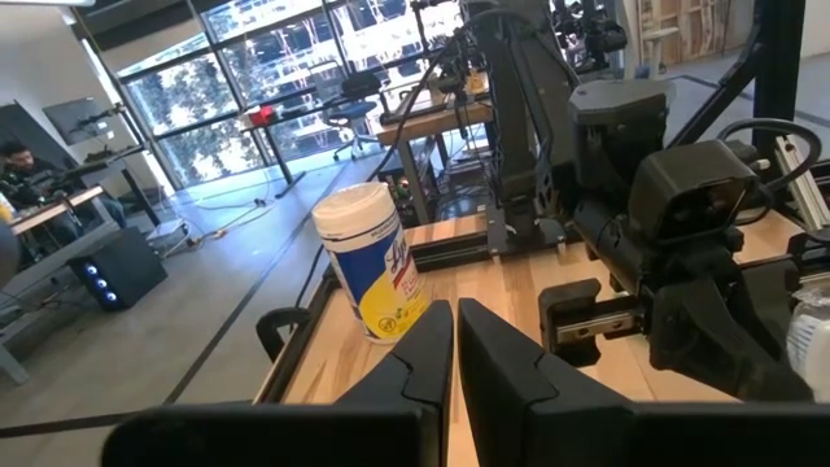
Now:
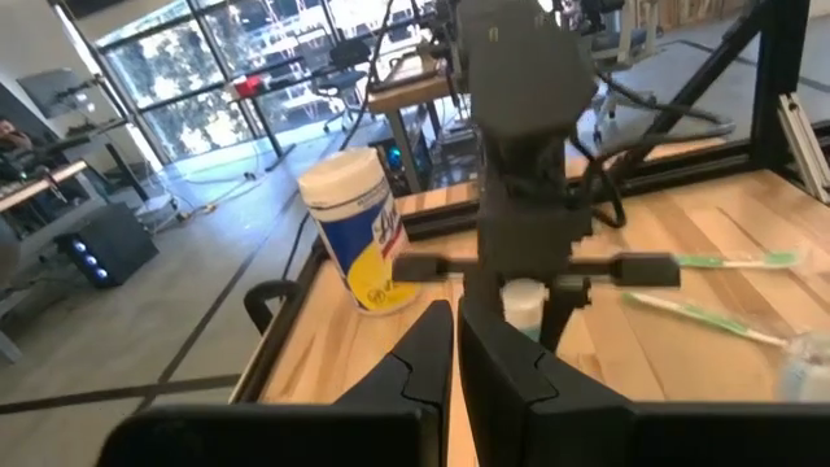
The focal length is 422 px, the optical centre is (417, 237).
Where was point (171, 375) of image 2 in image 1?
[176, 399]
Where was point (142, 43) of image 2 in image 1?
[160, 73]
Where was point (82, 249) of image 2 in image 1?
[93, 272]
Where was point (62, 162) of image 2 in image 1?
[80, 187]
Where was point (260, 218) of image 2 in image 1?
[268, 244]
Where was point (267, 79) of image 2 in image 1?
[280, 109]
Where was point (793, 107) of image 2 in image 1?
[789, 147]
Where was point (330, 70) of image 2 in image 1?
[340, 101]
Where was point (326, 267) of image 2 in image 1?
[336, 296]
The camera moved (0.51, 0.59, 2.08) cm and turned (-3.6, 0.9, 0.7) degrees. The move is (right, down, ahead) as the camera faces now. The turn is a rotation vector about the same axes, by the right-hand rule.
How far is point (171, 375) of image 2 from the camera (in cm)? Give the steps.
In image 1: (176, 399)
Lens distortion: small
With the camera's turn undone = (176, 399) rotated by (3.6, -0.9, -0.7) degrees = (174, 373)
Shift in x = 174 − 171 = 3 px, too small to triangulate
Depth ≈ 206.7 cm
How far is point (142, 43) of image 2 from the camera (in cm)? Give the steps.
In image 1: (160, 73)
Lens distortion: small
With the camera's turn undone = (160, 73) rotated by (3.6, -0.9, -0.7) degrees = (141, 43)
Shift in x = 141 − 142 = -1 px, too small to triangulate
Depth ≈ 464.1 cm
